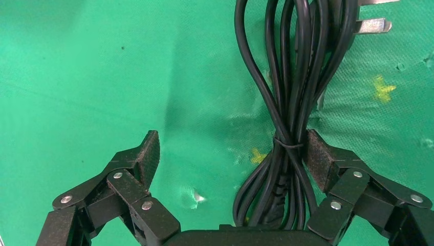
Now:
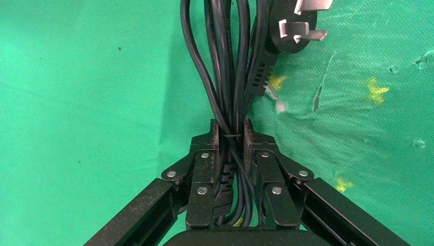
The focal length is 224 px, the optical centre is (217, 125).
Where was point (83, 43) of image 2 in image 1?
[86, 42]
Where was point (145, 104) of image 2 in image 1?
[148, 103]
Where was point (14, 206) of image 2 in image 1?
[17, 206]
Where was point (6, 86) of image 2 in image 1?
[9, 86]
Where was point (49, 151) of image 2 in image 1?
[53, 151]
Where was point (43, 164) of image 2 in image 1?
[47, 163]
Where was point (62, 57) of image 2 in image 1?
[64, 57]
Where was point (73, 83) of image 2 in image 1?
[76, 82]
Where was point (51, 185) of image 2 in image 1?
[55, 185]
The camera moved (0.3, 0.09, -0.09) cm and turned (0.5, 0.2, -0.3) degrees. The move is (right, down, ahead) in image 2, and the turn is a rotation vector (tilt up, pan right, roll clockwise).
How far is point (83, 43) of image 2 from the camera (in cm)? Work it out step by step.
Same point in image 1: (86, 42)
Lens distortion: small
With the camera's turn undone = (86, 42) rotated by (-0.5, -0.2, 0.3) degrees = (86, 43)
Shift in x = 86 − 83 = 3 px, too small to triangulate
Depth by eye ≈ 20.3 cm
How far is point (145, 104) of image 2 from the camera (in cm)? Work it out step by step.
Same point in image 1: (148, 103)
Lens distortion: small
With the camera's turn undone = (148, 103) rotated by (-0.5, -0.2, 0.3) degrees = (147, 105)
Shift in x = 147 − 145 = 2 px, too small to triangulate
Depth by eye ≈ 19.9 cm
